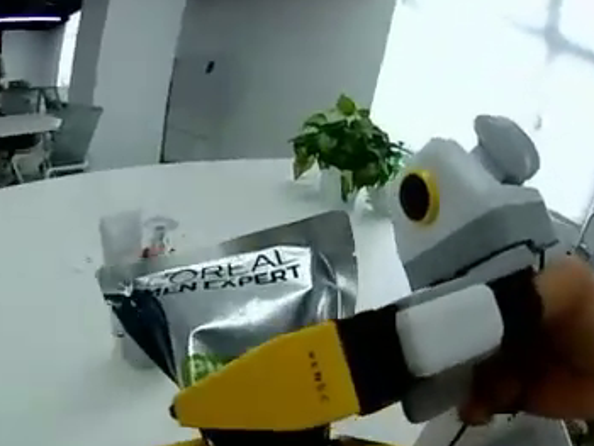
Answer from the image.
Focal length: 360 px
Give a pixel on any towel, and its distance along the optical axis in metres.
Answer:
not in view
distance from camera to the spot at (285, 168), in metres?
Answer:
1.63 m
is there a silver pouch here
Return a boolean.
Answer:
true
